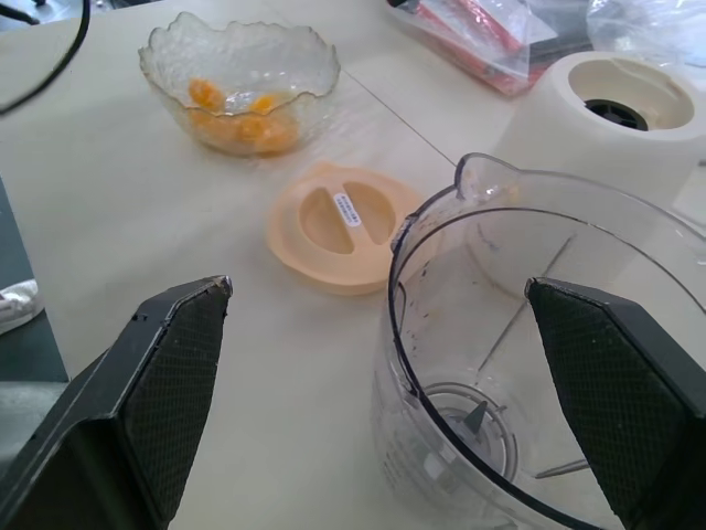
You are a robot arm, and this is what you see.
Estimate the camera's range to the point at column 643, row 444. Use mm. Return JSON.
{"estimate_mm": 63}
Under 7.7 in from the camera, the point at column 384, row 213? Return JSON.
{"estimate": false}
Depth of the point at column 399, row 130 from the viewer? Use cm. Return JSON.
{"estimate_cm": 44.8}
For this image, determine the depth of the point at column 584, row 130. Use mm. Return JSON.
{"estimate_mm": 267}
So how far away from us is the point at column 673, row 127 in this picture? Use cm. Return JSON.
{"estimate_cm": 26.8}
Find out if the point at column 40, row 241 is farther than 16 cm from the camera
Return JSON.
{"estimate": true}
